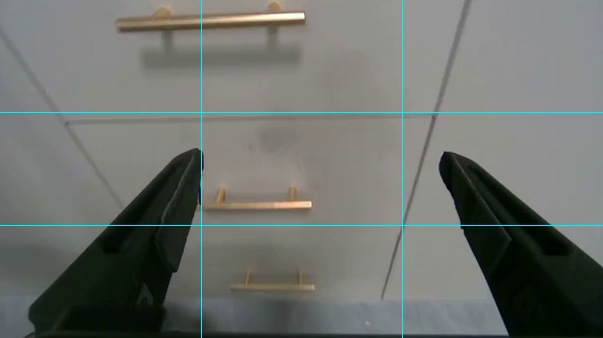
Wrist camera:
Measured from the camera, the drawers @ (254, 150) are 39cm away.
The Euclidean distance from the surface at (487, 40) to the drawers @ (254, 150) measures 27cm.
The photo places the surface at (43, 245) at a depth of 53cm.
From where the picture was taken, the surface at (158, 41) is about 29cm away.
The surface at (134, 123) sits 35cm from the camera.
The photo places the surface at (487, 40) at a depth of 30cm.
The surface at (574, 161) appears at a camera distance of 43cm.
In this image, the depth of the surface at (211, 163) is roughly 40cm.
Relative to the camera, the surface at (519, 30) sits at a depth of 29cm.
